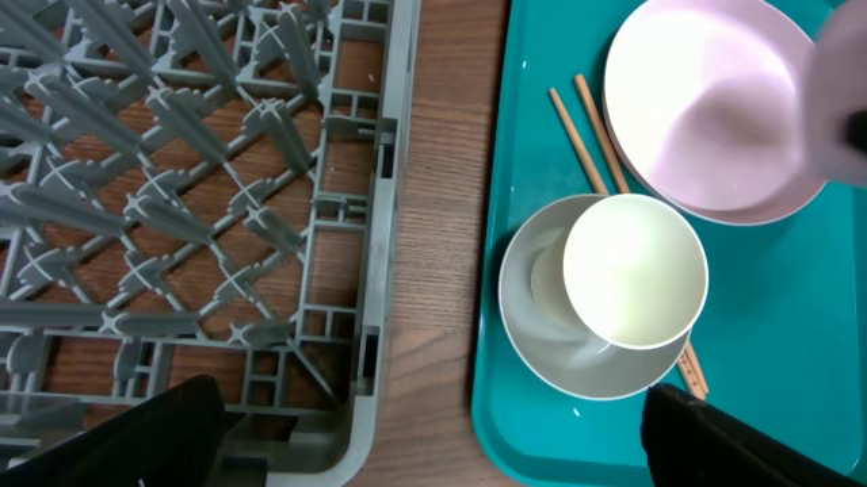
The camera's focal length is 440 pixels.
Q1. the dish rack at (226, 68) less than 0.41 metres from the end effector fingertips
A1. Yes.

